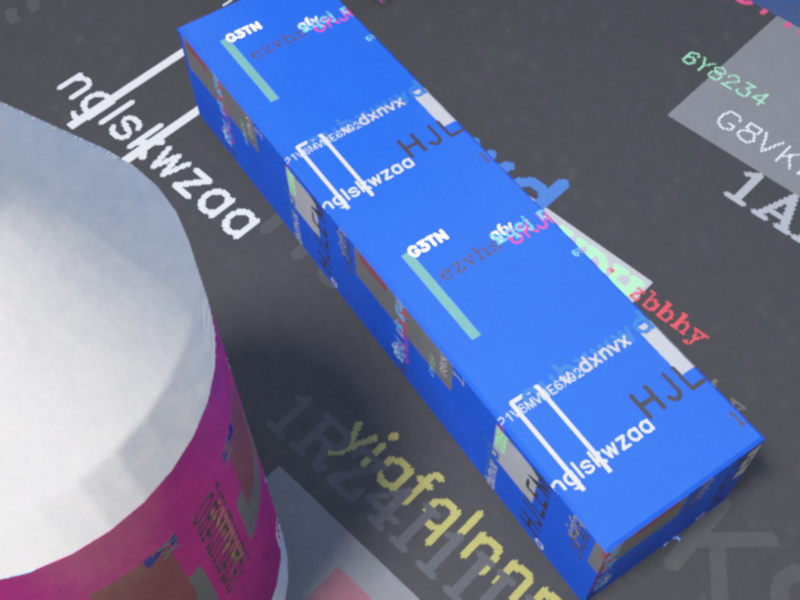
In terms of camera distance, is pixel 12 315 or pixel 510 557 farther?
pixel 510 557

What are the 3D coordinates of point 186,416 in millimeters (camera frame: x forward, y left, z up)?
(140, 29, -16)

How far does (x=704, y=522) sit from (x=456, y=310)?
0.08 metres

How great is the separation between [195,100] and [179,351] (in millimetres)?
202

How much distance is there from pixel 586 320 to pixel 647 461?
0.04m

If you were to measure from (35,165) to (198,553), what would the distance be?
0.242ft

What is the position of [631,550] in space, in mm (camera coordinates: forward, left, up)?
(216, -49, -53)

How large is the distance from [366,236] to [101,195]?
119 mm

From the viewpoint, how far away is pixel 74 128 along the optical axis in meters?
0.31

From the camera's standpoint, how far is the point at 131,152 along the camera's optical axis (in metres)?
0.31

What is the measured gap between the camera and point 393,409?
10.16 inches

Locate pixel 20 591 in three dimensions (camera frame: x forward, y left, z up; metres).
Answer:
(0.138, 0.052, -0.040)

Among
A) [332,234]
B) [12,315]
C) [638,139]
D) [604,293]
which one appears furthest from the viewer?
[638,139]

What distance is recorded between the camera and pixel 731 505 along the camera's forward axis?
243mm

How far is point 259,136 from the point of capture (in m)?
0.27

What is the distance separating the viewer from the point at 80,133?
311 mm

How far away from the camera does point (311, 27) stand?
28.4 centimetres

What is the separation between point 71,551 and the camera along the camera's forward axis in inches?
5.30

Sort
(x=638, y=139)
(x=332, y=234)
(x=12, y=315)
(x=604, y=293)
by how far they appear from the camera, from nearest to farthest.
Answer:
(x=12, y=315) < (x=604, y=293) < (x=332, y=234) < (x=638, y=139)

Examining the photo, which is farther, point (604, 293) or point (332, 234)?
point (332, 234)

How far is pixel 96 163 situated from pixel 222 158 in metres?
0.17

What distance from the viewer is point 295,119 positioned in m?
0.27
